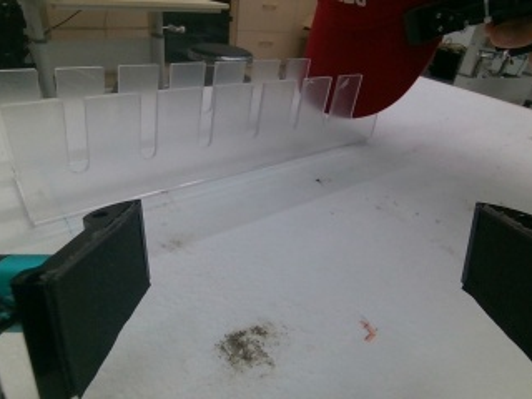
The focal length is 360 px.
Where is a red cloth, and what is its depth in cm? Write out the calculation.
Location: (358, 45)
Endpoints: (311, 59), (429, 59)
Apparent size = 429 - 311 = 118 px
True size ~ 10.0 cm
Depth = focal length * true size / apparent size = 360 * 10.0 / 118 = 30.5 cm
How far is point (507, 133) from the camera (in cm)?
44.3
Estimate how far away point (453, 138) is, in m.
0.403
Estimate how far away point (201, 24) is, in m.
2.422
